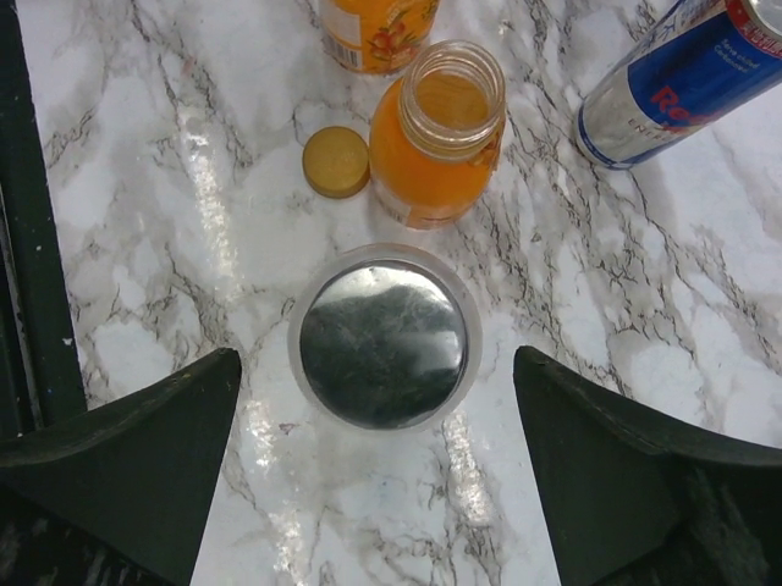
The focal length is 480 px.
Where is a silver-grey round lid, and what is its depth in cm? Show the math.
Location: (384, 341)
Opposite edges: (324, 404), (442, 285)
Span in the image = √((442 - 324)² + (404 - 285)²) = 168 px
Actual span ≈ 5.2 cm
Distance = focal length · actual span / span in the image = 480 · 5.2 / 168 = 14.9 cm
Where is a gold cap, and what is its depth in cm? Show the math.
Location: (335, 159)
Opposite edges: (336, 127), (336, 198)
Span in the image = 198 - 127 = 71 px
Actual span ≈ 4.0 cm
Distance = focal length · actual span / span in the image = 480 · 4.0 / 71 = 27.0 cm
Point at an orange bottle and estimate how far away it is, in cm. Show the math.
Location: (373, 36)
Opposite edges: (325, 36), (427, 36)
Span in the image = 427 - 325 = 102 px
Actual span ≈ 5.6 cm
Distance = focal length · actual span / span in the image = 480 · 5.6 / 102 = 26.4 cm
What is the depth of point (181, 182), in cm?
27.9
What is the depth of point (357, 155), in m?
0.27
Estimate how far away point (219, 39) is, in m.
0.28
